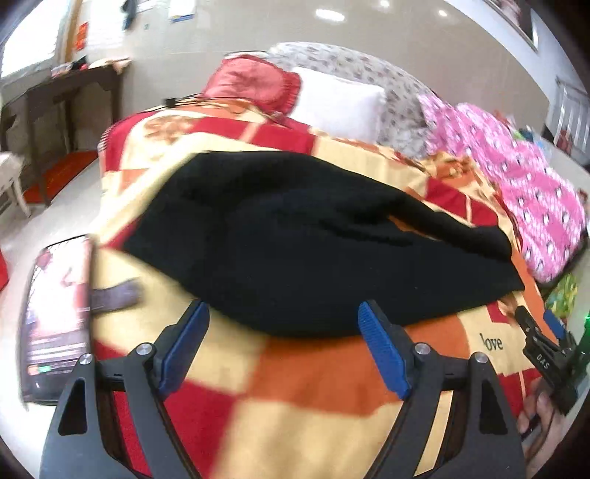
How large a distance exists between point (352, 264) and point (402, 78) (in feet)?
3.62

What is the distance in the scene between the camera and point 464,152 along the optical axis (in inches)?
32.62

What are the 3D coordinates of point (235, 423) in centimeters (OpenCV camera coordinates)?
(-2.9, 11.2, 10.3)

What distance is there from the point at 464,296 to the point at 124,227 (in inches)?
15.67

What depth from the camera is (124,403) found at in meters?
0.09

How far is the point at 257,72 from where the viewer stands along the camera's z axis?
740 millimetres

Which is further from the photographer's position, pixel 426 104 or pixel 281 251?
pixel 426 104

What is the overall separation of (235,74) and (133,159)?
2.000 ft

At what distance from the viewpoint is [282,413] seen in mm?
113

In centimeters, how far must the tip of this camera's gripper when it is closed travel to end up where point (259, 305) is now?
3.3

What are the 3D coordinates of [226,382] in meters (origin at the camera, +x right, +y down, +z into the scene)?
(-0.036, 0.092, 0.124)

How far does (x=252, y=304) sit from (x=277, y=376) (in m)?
0.05

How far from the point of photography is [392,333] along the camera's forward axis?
0.241 ft

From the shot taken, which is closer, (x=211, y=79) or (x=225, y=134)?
(x=225, y=134)

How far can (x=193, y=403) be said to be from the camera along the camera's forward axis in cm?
10.8

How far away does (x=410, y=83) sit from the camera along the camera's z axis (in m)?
0.77

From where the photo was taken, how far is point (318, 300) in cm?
16.9

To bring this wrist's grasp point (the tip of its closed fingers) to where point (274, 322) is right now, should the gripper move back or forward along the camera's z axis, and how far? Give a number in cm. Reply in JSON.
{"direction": "forward", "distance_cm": 2.1}

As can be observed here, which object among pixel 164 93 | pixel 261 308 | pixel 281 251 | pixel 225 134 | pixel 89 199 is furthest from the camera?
pixel 164 93

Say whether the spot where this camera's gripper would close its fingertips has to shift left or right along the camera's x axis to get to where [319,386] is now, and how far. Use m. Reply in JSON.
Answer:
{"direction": "right", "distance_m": 0.025}

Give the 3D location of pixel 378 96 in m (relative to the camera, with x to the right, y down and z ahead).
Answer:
(0.408, -0.617, 0.766)

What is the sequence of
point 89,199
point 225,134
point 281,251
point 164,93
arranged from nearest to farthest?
point 281,251, point 225,134, point 89,199, point 164,93

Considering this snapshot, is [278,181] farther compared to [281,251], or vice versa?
[278,181]

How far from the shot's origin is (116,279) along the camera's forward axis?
0.16m

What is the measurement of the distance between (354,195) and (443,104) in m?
1.09

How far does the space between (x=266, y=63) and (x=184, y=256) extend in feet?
3.18

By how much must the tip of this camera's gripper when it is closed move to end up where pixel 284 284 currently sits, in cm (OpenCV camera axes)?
(0.1, -0.1, 4.3)
